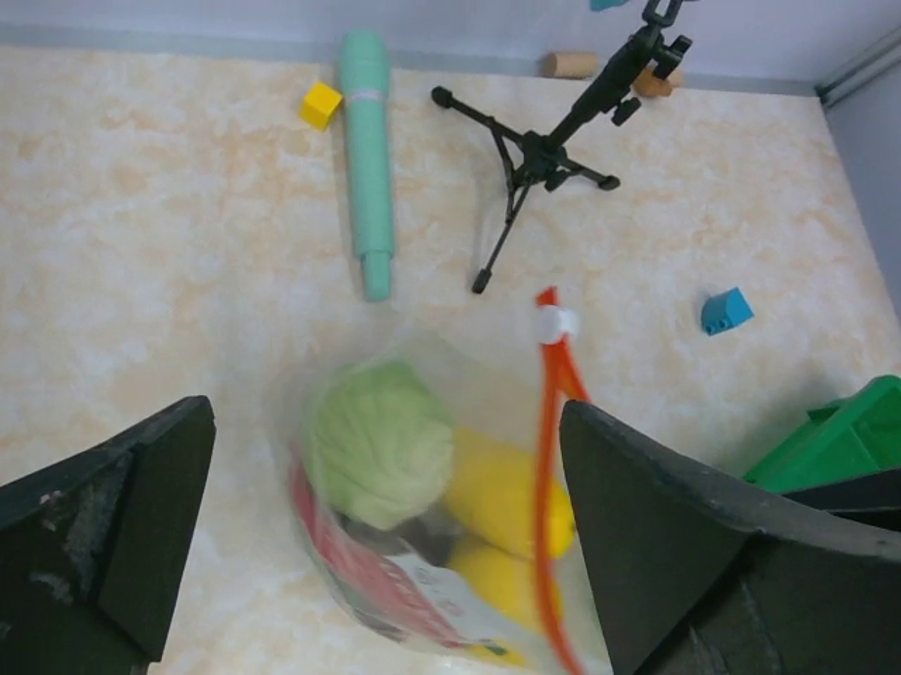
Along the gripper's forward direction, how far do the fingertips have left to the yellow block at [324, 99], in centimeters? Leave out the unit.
39.6
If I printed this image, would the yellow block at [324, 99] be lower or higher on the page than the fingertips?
higher
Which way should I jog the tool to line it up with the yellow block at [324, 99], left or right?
left
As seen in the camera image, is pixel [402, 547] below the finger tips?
yes
